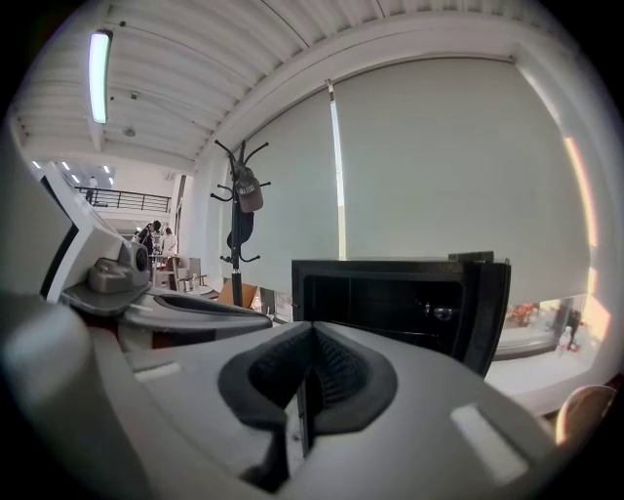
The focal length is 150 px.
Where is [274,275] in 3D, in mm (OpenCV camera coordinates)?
(-326, 225, 1211)

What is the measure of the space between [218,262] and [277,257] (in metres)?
1.205

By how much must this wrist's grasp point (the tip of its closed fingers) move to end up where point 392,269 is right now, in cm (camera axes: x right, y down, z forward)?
(14.5, -1.9, 13.1)

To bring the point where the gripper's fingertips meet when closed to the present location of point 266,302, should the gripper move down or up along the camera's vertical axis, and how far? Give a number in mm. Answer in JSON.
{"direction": "down", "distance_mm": 475}

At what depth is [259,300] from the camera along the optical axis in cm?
136.5

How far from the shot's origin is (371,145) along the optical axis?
0.764 meters

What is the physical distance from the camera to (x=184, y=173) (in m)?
2.165

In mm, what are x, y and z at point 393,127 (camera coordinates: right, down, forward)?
(493, -748, 682)

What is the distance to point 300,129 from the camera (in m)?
1.075

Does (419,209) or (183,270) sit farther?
(183,270)

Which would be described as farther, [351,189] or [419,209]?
[351,189]

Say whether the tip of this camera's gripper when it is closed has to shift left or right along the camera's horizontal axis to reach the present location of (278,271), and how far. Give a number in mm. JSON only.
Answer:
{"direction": "left", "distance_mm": 278}

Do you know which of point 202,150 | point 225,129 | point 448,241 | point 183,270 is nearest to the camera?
point 448,241

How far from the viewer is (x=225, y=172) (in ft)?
6.160

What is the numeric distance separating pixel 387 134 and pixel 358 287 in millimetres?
909

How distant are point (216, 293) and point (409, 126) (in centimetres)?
207.6

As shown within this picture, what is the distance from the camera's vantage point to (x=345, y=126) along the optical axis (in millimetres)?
854

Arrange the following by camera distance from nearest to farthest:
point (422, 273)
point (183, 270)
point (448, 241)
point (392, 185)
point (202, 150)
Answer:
point (422, 273), point (448, 241), point (392, 185), point (202, 150), point (183, 270)

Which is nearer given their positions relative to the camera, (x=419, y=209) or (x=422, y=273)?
(x=422, y=273)

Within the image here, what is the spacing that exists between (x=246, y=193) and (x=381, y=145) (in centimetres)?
82.3

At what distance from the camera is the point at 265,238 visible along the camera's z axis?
1.272 meters

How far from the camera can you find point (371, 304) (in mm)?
545

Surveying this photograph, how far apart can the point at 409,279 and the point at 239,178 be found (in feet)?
2.523

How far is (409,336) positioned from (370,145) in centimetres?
99.1

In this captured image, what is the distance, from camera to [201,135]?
1653 mm

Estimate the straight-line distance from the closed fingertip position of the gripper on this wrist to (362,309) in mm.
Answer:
537

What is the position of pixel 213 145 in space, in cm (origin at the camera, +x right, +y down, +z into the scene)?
(-156.9, -162.2, 176.4)
